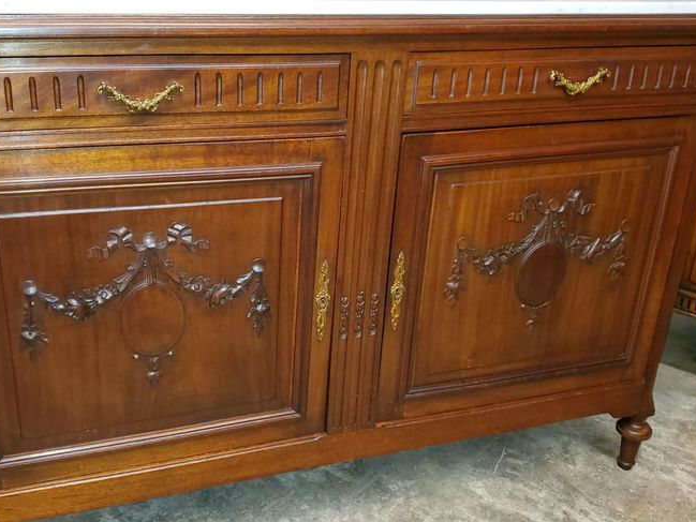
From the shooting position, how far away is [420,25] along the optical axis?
122 cm

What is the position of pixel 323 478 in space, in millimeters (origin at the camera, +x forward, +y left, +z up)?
(1693, 53, -460)

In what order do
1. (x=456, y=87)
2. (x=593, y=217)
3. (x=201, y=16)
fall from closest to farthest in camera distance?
(x=201, y=16) < (x=456, y=87) < (x=593, y=217)

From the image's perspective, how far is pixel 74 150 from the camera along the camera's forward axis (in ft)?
3.62

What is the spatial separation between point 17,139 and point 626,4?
990mm

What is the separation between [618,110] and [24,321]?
1056 millimetres

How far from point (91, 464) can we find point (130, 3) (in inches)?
28.8

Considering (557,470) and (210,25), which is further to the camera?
(557,470)

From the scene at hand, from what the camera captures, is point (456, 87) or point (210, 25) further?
point (456, 87)

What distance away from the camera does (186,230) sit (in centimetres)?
122

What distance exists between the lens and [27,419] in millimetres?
1237

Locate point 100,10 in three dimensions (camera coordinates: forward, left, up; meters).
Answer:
(1.04, 0.32, 0.32)

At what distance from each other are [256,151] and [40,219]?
329 mm

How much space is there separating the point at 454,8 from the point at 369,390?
0.68m

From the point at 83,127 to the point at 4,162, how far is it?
0.11m

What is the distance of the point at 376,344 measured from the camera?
4.74 feet

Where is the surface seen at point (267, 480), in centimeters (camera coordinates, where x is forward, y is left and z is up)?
(168, 17, -46)

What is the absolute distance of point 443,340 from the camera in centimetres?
150

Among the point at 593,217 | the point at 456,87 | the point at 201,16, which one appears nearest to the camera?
the point at 201,16

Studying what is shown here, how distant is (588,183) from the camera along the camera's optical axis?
1.49 m

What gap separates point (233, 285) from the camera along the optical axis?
1.29 meters

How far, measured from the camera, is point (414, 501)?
165 centimetres

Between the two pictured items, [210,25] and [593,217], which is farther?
[593,217]
